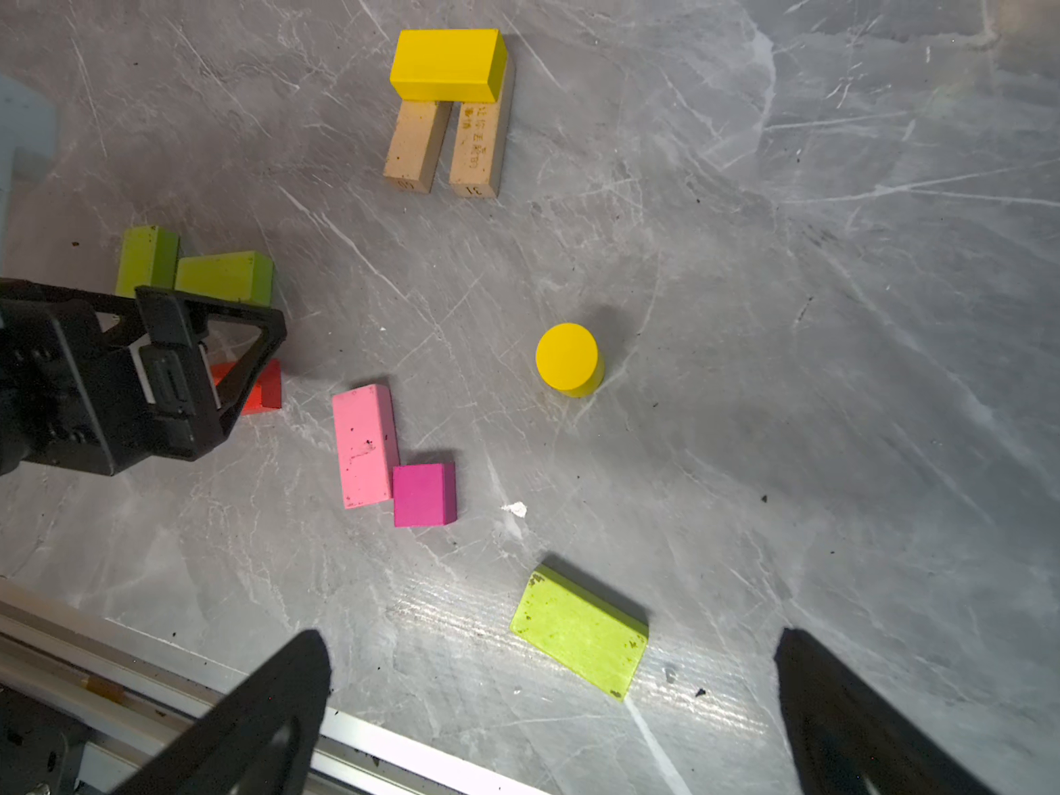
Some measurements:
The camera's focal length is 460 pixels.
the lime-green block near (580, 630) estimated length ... 2.4 inches.
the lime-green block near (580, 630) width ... 1.3 inches.
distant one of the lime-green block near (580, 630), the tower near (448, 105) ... The tower.
